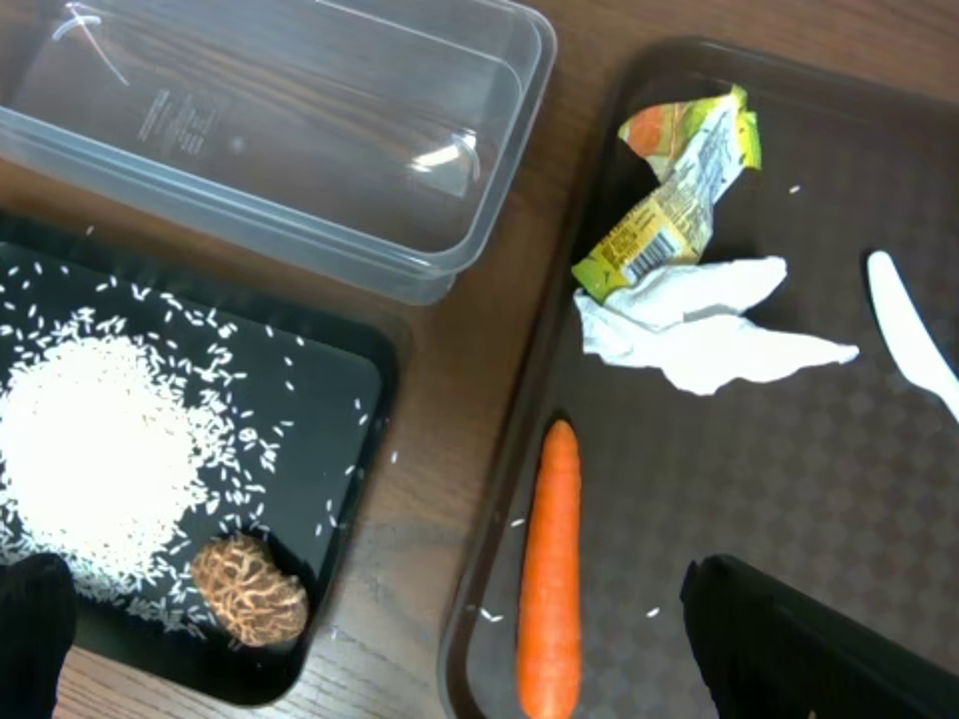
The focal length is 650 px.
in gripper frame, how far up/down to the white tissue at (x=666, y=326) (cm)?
6 cm down.
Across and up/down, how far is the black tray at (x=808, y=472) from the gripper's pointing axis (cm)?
22 cm right; 13 cm down.
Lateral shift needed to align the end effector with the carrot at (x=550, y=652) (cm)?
8 cm right.
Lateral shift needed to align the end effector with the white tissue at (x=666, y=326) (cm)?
14 cm right.
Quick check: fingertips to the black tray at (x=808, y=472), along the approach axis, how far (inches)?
8 in.
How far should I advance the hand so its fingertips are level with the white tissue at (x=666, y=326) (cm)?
23 cm.
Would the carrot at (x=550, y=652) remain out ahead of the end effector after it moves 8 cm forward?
Yes.
